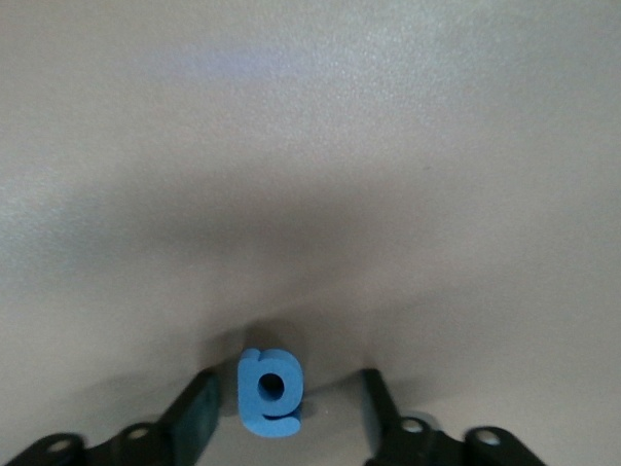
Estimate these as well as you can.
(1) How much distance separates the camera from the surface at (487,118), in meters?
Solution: Its depth is about 0.129m.
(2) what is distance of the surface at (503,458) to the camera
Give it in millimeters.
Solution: Somewhere near 95mm.
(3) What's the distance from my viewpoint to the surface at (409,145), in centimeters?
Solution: That's 13.1cm.
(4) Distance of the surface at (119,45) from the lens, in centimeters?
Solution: The camera is 12.4cm from the surface at (119,45).
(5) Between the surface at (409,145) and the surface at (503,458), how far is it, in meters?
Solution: I'd say 0.092m.
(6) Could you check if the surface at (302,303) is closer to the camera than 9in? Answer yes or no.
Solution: yes
